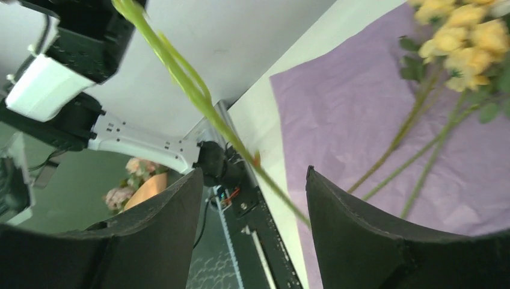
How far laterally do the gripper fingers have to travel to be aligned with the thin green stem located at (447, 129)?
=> 29.4 cm to the right.
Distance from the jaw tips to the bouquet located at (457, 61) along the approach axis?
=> 24.1 cm.
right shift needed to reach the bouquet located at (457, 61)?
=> Yes.
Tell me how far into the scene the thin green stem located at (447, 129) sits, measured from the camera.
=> 39.4 cm.
